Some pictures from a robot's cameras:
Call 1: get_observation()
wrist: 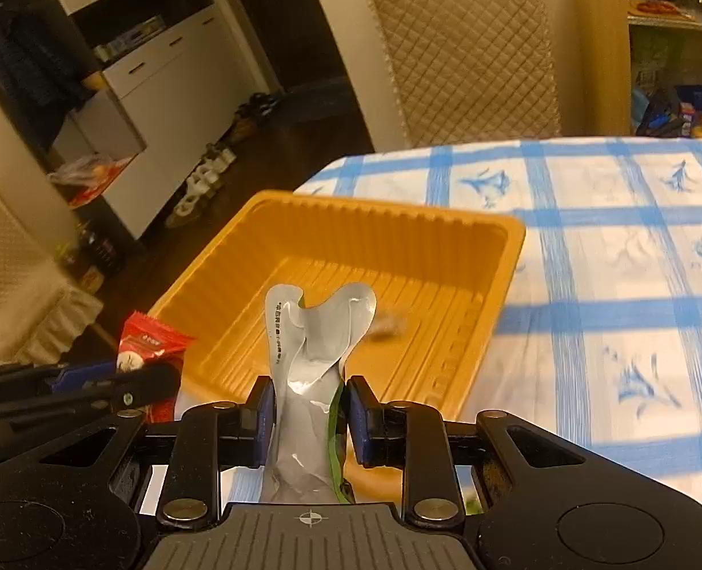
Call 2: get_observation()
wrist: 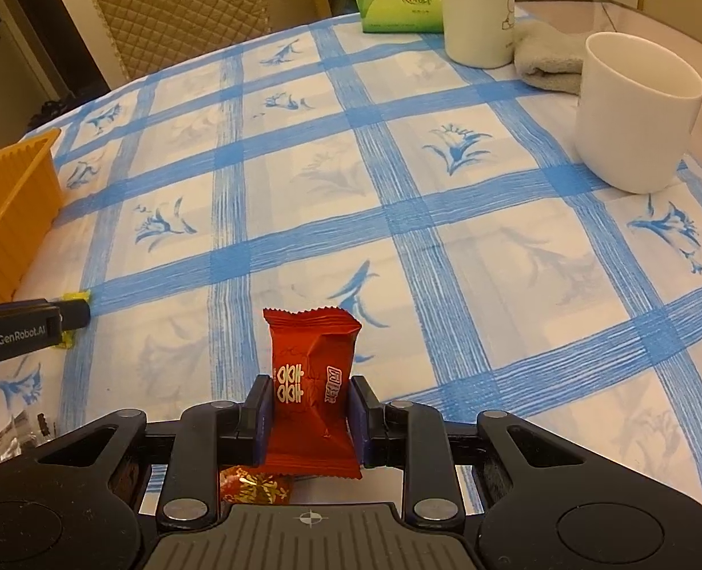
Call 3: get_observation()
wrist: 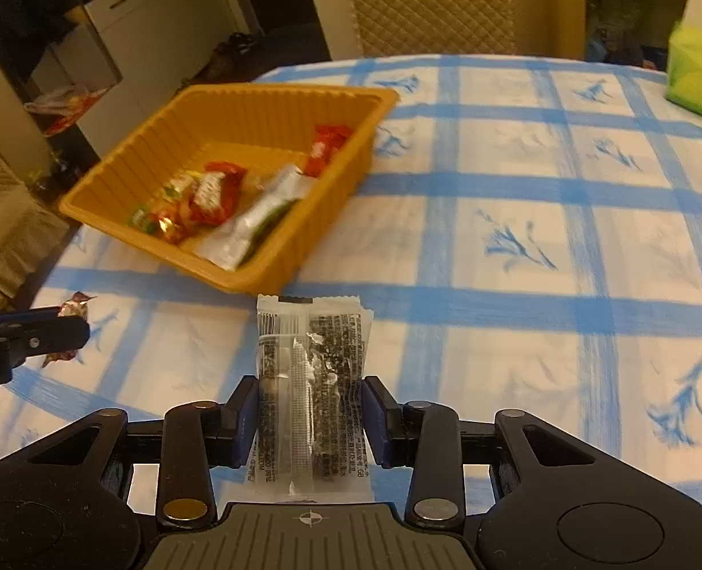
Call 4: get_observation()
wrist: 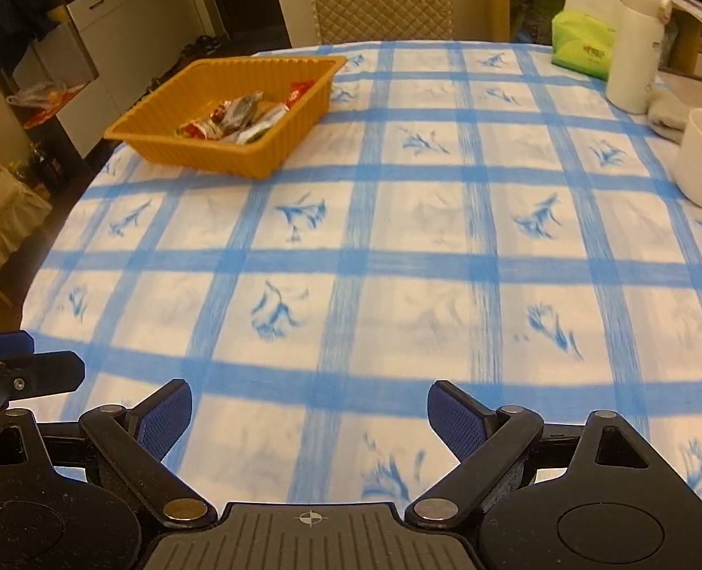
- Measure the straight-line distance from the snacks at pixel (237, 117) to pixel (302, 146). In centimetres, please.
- About 10.1 cm
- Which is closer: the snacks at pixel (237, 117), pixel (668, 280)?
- Pixel (668, 280)
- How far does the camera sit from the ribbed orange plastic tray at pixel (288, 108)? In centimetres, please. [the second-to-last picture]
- About 37.9 cm
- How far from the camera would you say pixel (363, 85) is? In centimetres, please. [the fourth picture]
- About 55.8 cm
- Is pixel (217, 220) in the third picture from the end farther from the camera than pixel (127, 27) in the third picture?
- No
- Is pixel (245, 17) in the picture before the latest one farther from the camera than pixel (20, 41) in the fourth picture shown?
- Yes
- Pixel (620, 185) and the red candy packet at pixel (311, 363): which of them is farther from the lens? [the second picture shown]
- Pixel (620, 185)
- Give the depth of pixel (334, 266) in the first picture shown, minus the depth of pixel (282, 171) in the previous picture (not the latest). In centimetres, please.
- 6.4 cm
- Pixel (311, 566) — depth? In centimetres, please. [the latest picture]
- About 4.6 cm
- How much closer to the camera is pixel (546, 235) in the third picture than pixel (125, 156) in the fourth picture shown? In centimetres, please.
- 26.5 cm
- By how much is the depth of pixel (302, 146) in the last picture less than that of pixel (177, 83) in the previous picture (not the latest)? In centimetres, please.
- 174.1 cm
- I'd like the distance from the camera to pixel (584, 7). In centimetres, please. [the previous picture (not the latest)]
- About 63.4 cm
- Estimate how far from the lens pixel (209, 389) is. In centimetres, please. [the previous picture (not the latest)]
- About 26.9 cm
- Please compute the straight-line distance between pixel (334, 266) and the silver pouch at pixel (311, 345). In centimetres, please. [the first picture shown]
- About 28.1 cm
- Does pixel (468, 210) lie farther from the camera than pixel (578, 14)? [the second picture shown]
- No
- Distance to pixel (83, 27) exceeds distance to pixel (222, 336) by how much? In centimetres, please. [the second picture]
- About 74.1 cm
